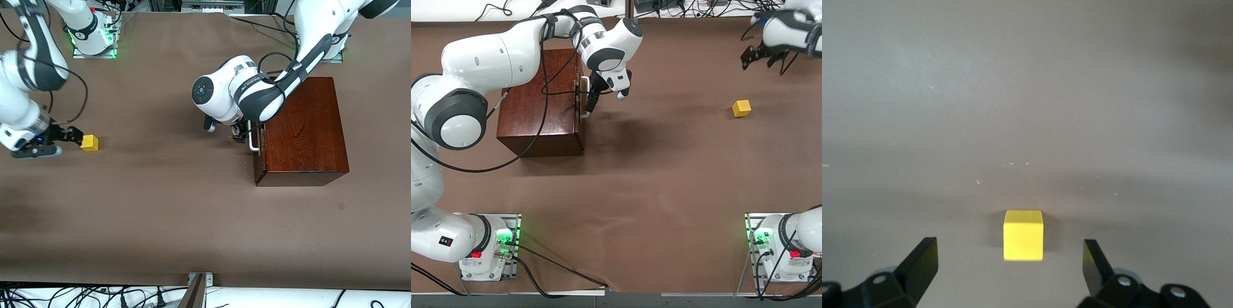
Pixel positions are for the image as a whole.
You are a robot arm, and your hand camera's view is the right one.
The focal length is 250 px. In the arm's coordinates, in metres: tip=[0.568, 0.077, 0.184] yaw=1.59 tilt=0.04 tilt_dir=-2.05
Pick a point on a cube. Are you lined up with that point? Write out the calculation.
Cube: pixel (1023, 234)
Where the gripper would land: (1024, 184)
Offset right in the image ≈ -0.001 m
Offset up in the image ≈ -0.056 m
Image right, in the arm's axes = (cos(yaw), sin(yaw)) = (cos(1.59), sin(1.59)) = (-0.019, 1.000)
Image up, in the arm's axes = (-sin(yaw), cos(yaw)) = (-1.000, -0.019)
Move = offset right × image right + offset up × image up = -0.001 × (-0.019, 1.000) + (-0.056) × (-1.000, -0.019) = (0.056, 0.000) m
Target = tip + move = (0.568, 0.077) + (0.056, 0.000) = (0.624, 0.077) m
Length of the move = √(0.056² + 0.000²) = 0.056 m
Lined up (within 0.02 m)? 0.056 ≥ 0.02, so no
